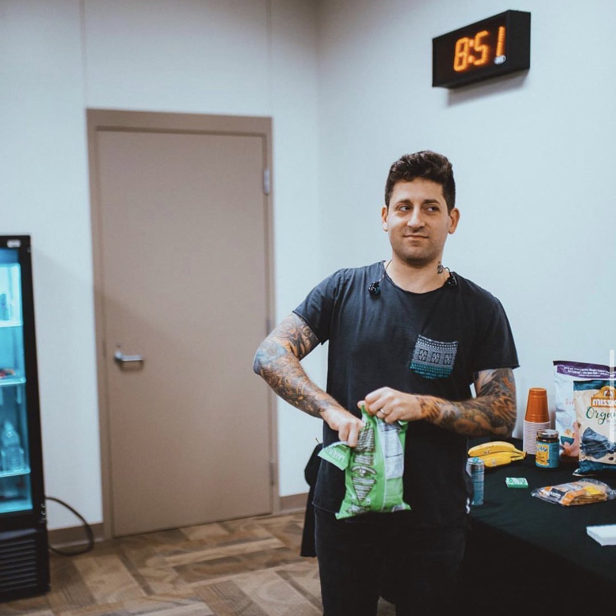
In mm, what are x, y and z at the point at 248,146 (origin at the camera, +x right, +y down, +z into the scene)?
(-309, -844, 3961)

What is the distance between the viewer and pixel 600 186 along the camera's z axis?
241 cm

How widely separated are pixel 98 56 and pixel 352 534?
9.31 ft

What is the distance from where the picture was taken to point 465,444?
5.50ft

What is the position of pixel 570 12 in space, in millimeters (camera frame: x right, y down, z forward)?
(854, -964, 2479)

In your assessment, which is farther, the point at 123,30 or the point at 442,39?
the point at 123,30

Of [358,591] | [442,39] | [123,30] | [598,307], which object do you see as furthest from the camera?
[123,30]

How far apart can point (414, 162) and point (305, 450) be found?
2772 mm

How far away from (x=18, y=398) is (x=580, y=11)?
2.65 metres

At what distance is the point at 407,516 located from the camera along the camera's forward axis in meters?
1.58

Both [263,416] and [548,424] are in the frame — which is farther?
[263,416]

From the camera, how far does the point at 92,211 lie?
143 inches

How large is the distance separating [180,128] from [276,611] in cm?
230

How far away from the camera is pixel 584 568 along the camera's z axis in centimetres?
167

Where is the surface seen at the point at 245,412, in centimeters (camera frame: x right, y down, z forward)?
(-33, 55, 402)

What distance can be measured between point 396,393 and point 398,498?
0.21 meters

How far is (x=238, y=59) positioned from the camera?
12.8ft

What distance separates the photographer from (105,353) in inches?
146

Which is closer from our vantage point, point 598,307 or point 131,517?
point 598,307

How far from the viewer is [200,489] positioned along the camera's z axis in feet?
12.9

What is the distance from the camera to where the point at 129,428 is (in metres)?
3.78

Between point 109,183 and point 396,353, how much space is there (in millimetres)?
2444

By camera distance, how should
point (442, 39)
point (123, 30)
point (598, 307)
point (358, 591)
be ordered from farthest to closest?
point (123, 30)
point (442, 39)
point (598, 307)
point (358, 591)
